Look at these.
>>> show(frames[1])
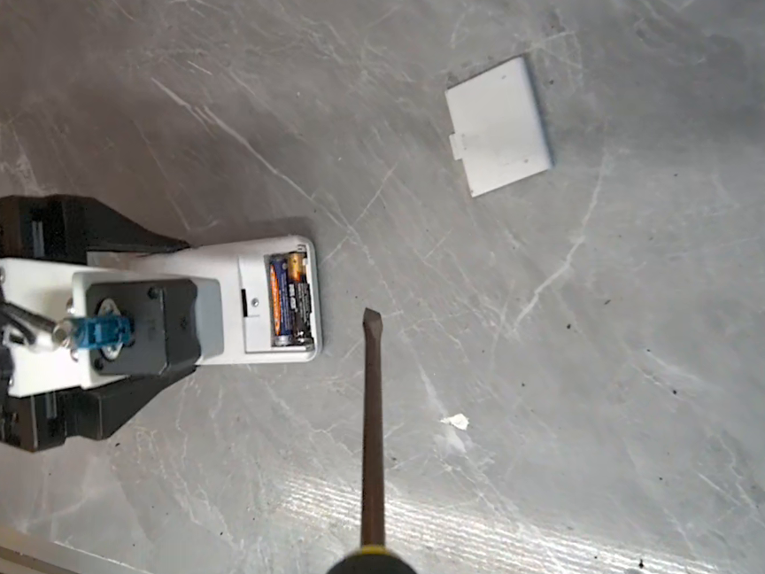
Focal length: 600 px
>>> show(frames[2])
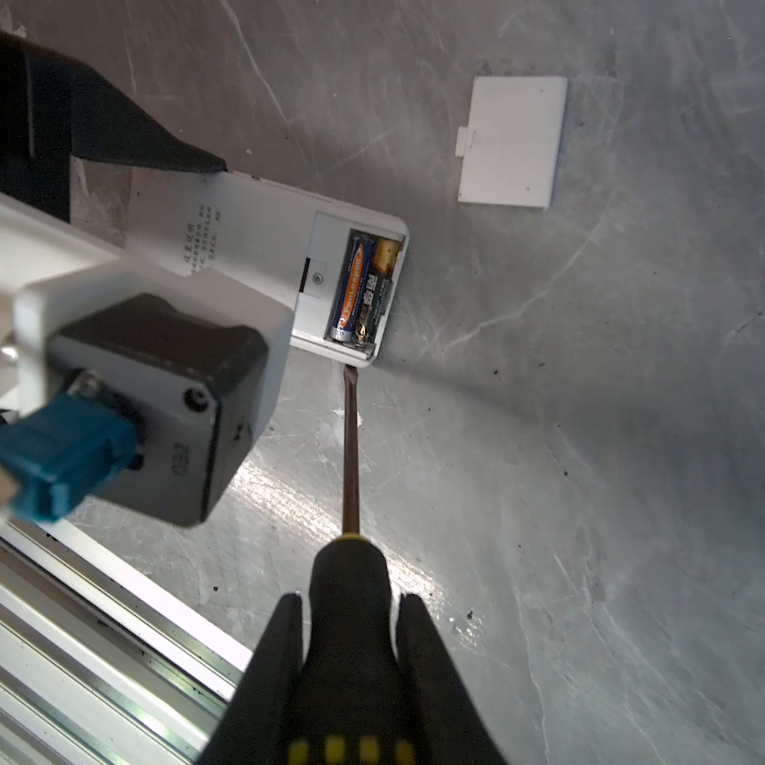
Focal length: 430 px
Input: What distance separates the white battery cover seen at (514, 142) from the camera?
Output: 7.2 in.
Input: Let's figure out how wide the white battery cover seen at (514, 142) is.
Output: 1.6 in.
